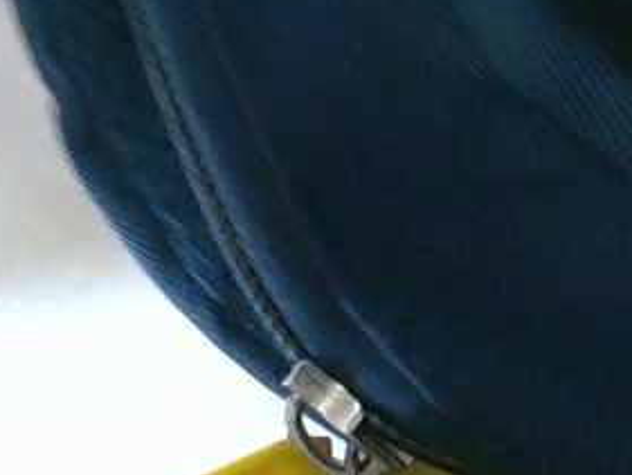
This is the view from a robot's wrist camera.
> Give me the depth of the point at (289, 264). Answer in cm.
10.8 centimetres
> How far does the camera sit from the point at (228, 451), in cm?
17.0 centimetres
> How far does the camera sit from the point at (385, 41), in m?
0.119 metres
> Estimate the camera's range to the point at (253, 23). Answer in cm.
11.8 centimetres
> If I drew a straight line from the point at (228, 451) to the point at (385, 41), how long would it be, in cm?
8.8 centimetres
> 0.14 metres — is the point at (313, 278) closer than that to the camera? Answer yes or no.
yes
